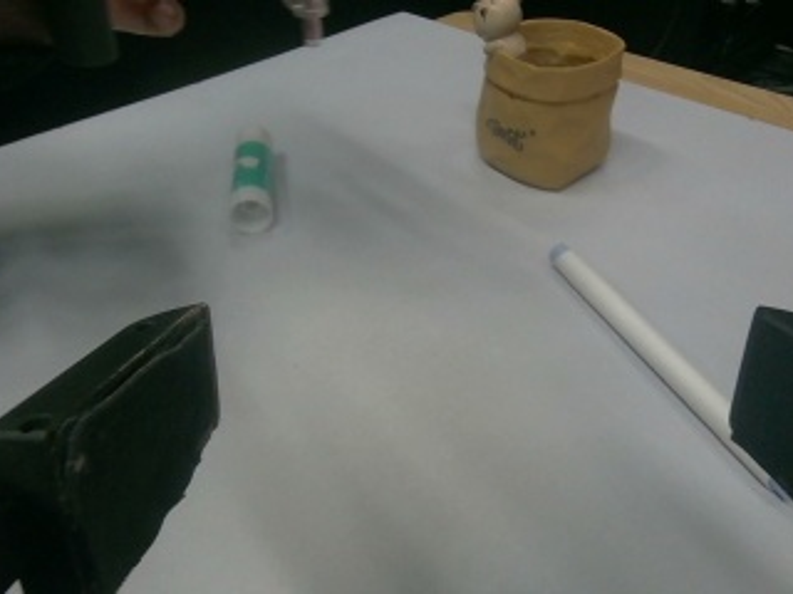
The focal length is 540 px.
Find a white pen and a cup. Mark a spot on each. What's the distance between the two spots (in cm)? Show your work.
White pen: pixel (648, 347), depth ≈ 22.8 cm
Cup: pixel (551, 105), depth ≈ 29.3 cm
Difference across the image ≈ 12.9 cm
Depth difference = 29.3 − 22.8 = 6.5 cm
Total distance = √(difference across the image² + depth difference²) = √(12.9² + 6.5²) = 14.4 cm
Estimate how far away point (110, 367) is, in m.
0.067
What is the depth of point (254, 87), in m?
0.488
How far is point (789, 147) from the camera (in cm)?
34.6
